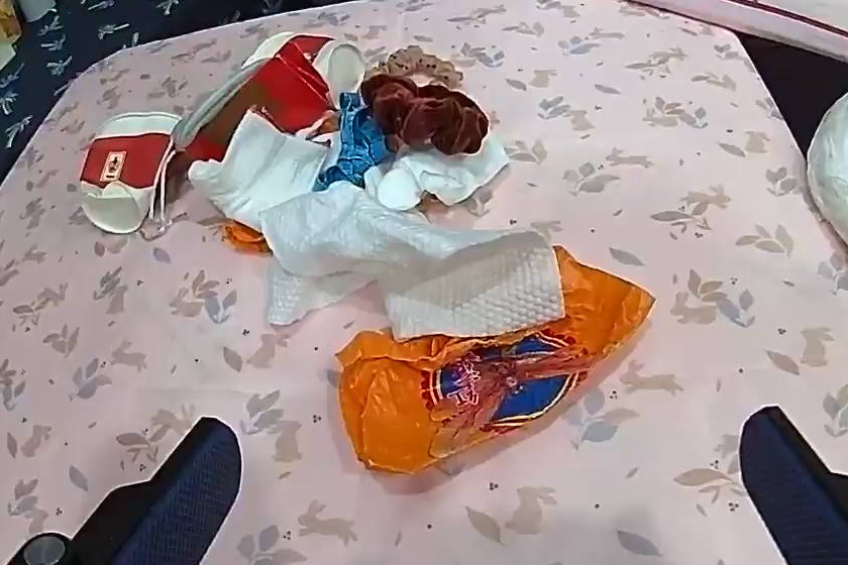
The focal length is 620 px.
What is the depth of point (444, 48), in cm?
48.6
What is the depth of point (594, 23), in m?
0.499
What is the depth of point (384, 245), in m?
0.277
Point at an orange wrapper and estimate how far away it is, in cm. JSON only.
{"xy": [484, 376], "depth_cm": 28.8}
